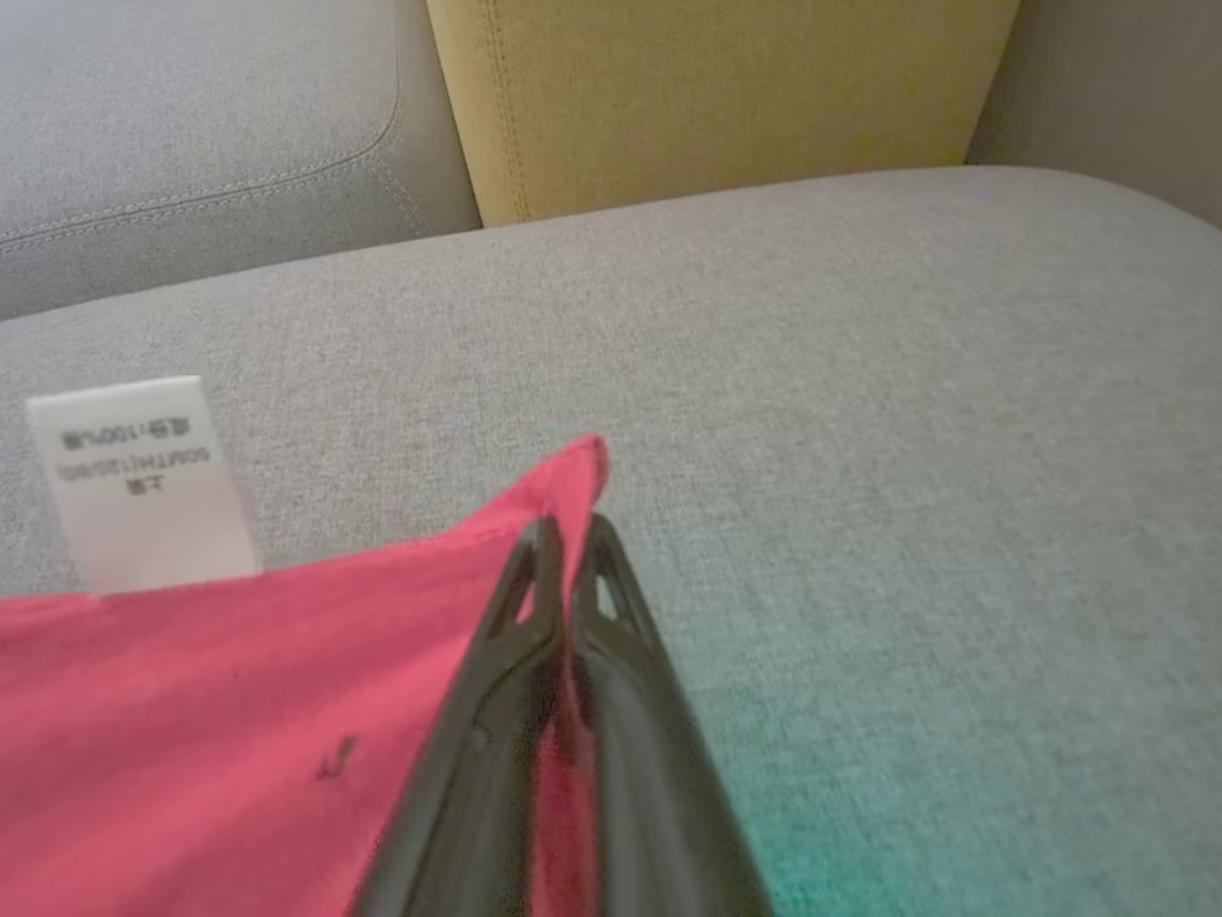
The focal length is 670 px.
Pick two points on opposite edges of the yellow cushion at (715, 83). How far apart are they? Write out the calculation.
Physical size ≈ 30.1 cm
Endpoints: (447, 83), (988, 83)
Apparent size = 988 - 447 = 541 px
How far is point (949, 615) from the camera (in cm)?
13.8
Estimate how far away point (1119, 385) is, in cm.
17.8
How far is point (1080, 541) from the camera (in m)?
0.147
